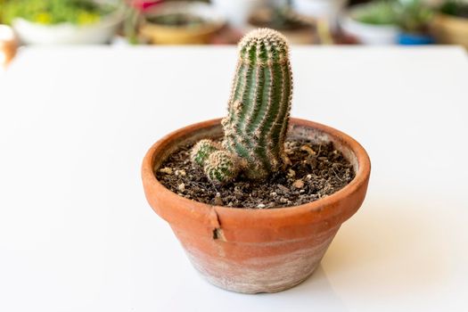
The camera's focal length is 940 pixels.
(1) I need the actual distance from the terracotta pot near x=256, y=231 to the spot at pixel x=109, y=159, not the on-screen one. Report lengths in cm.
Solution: 26.2 centimetres
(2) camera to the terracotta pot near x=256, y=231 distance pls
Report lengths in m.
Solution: 0.557 metres
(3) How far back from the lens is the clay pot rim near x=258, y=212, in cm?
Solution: 55.6 centimetres
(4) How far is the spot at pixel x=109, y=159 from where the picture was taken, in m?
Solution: 0.787 metres
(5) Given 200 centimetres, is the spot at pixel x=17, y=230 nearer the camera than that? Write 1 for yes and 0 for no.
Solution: 1
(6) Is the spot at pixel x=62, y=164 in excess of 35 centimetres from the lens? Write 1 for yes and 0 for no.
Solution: 1
